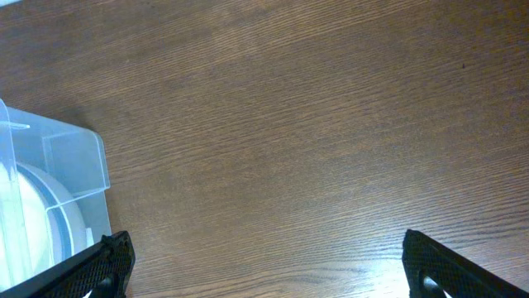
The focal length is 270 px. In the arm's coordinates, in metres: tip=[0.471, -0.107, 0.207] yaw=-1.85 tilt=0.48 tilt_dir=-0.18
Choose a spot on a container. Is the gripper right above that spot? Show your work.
Container: pixel (43, 223)
Spot straight below the gripper: (272, 187)
Gap right in the picture ≈ -0.209 m
Gap up in the picture ≈ -0.030 m
Picture right, in the arm's axes = (cos(yaw), sin(yaw)) = (cos(-1.85), sin(-1.85)) = (-0.276, -0.961)
Picture up, in the arm's axes = (-sin(yaw), cos(yaw)) = (0.961, -0.276)
Move = gap right · picture right + gap up · picture up = -0.209 · (-0.276, -0.961) + (-0.030) · (0.961, -0.276) = (0.029, 0.209) m
New position = tip + move = (0.471, -0.107) + (0.029, 0.209) = (0.500, 0.102) m
Length of the move = √(0.029² + 0.209²) = 0.211 m
Lined up (within 0.02 m)? 0.211 ≥ 0.02, so no
